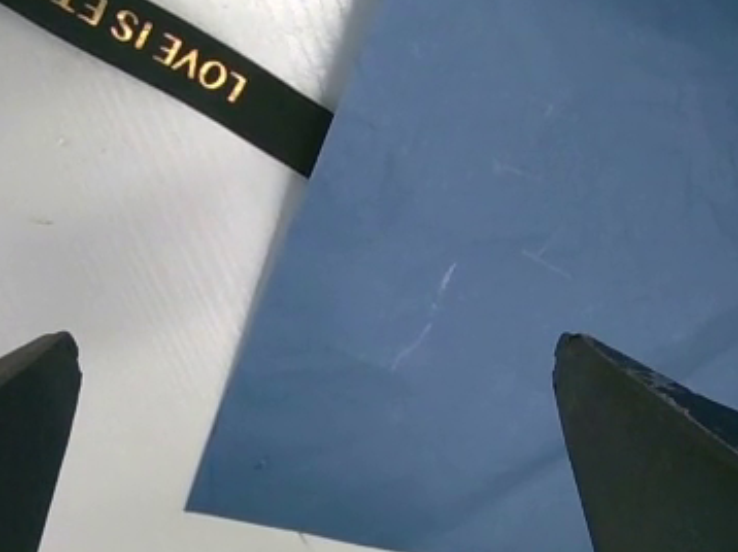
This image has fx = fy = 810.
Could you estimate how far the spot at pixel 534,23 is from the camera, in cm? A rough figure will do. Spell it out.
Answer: twenty-eight centimetres
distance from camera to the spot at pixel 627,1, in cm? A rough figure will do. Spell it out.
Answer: twenty-nine centimetres
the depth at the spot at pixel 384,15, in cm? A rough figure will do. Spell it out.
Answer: twenty-seven centimetres
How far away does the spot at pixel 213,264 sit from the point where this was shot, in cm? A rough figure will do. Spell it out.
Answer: thirty centimetres
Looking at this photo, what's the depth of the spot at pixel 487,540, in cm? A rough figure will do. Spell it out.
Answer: thirty-six centimetres
